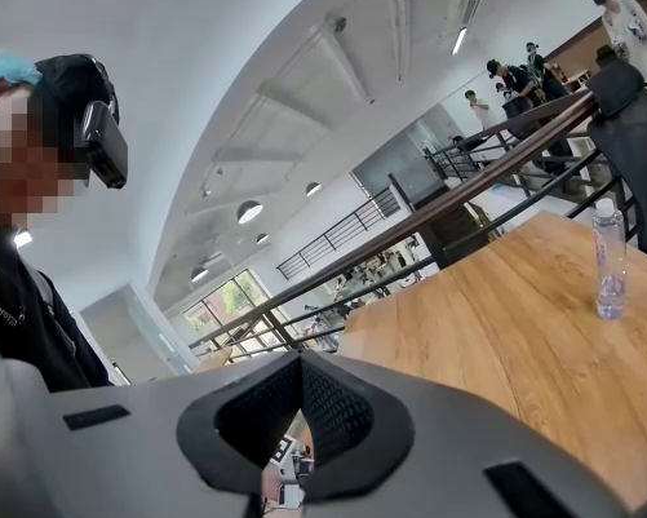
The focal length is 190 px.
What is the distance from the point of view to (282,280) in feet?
24.685

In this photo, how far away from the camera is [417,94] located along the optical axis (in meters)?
4.059

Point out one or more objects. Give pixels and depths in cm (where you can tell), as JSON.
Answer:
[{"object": "clear water bottle", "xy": [611, 262]}, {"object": "dark railing", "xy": [468, 187], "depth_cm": 70.3}]

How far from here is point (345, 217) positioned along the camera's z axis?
6.227 metres

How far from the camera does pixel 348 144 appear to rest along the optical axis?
521.4 cm

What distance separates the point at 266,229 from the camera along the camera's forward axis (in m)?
6.788

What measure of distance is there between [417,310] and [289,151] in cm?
508.2

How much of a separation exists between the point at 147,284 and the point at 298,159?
4.801 metres

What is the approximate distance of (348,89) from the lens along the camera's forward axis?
3.668 m

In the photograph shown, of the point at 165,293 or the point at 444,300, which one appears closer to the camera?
the point at 444,300

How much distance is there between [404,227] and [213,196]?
13.887 ft

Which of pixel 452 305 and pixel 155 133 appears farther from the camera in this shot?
pixel 155 133

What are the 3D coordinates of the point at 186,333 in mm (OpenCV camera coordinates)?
(-3819, 2149, 4544)

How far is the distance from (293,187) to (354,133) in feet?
8.225

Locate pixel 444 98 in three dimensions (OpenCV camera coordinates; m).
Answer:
(3.293, -4.157, 3.887)

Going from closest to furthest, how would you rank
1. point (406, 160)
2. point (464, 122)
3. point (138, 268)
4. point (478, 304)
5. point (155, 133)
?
point (478, 304), point (155, 133), point (138, 268), point (464, 122), point (406, 160)

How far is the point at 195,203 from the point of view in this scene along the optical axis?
3440 mm

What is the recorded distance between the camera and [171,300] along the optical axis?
4.525 meters
